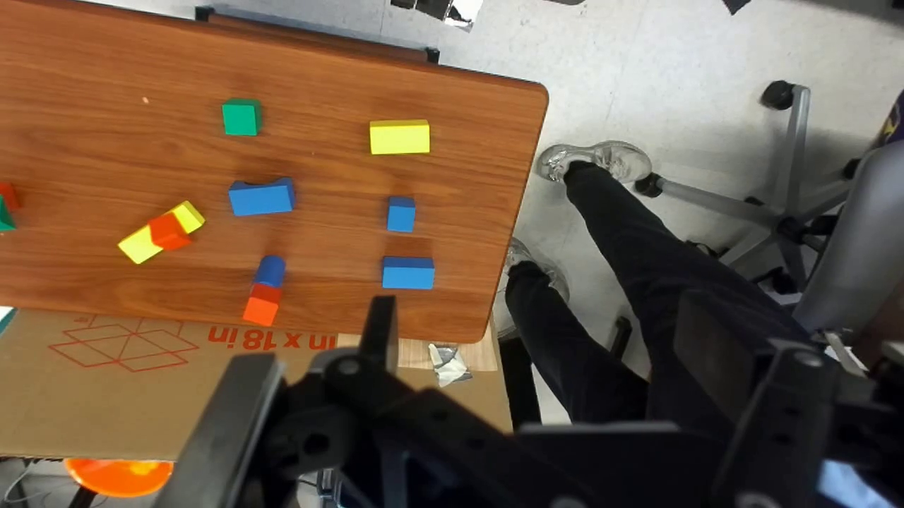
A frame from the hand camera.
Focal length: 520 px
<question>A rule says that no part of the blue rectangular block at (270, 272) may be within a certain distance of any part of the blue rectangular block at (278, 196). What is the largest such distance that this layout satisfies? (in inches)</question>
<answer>about 2.4 inches</answer>
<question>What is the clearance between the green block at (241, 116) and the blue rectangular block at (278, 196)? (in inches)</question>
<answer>about 2.1 inches</answer>
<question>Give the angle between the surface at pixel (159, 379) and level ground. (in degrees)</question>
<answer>about 74 deg</answer>
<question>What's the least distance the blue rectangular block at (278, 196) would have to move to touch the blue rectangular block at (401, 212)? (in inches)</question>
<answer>about 3.8 inches</answer>
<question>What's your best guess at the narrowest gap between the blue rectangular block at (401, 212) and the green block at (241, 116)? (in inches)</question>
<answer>about 5.8 inches</answer>
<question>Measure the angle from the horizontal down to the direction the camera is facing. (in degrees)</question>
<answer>about 62 deg</answer>
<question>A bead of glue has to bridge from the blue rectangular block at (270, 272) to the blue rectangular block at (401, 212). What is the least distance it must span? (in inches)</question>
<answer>about 4.9 inches</answer>
